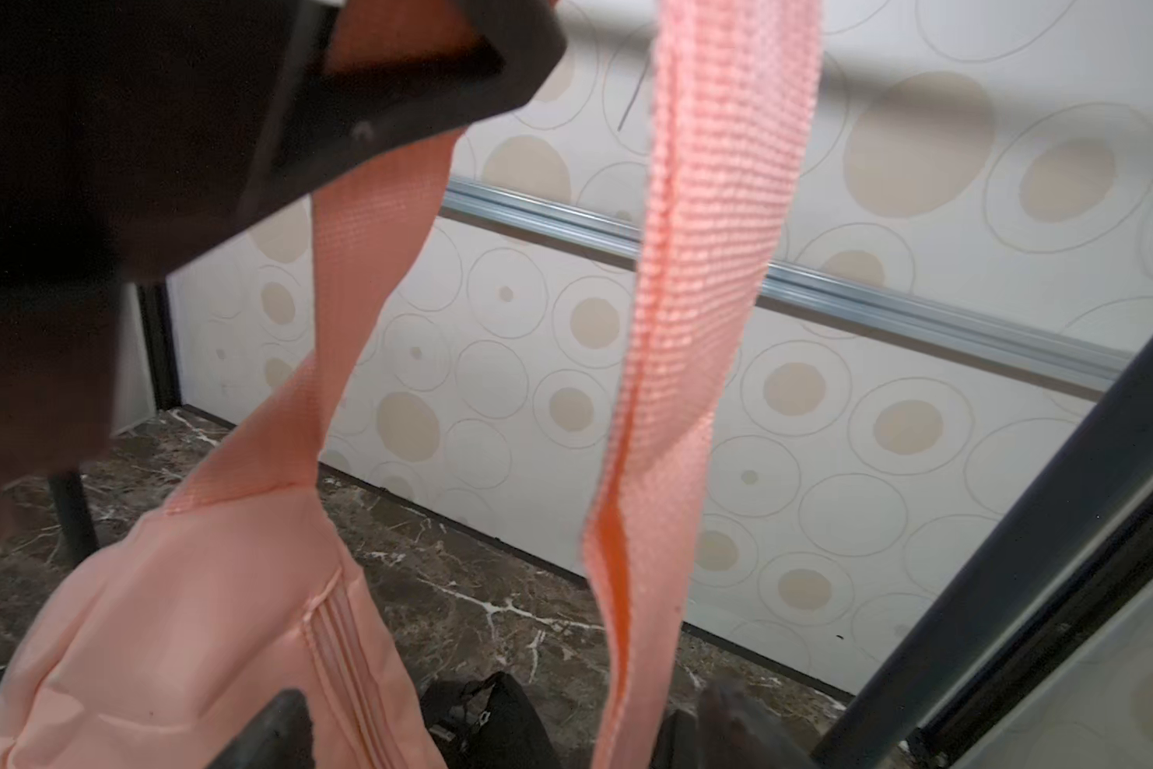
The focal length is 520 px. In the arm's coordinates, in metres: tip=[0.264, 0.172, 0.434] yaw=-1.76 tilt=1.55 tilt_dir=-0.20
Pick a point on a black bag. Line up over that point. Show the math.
Black bag: pixel (513, 759)
Going straight down, the gripper lands at: (507, 712)
Error right in the picture ≈ 0.059 m
Error up in the picture ≈ 0.176 m, after correcting for the viewing angle (in raw pixels, the point is below the landing spot)
Picture right, in the arm's axes = (cos(yaw), sin(yaw)) = (cos(-1.76), sin(-1.76)) = (-0.188, -0.982)
Picture up, in the arm's axes = (-sin(yaw), cos(yaw)) = (0.982, -0.188)
Move = error right × picture right + error up × picture up = 0.059 × (-0.188, -0.982) + 0.176 × (0.982, -0.188) = (0.162, -0.091) m
New position = tip + move = (0.264, 0.172) + (0.162, -0.091) = (0.426, 0.081) m
Distance to move = √(0.162² + (-0.091)²) = 0.186 m
Lined up before moving (within 0.02 m)? 0.186 ≥ 0.02, so no
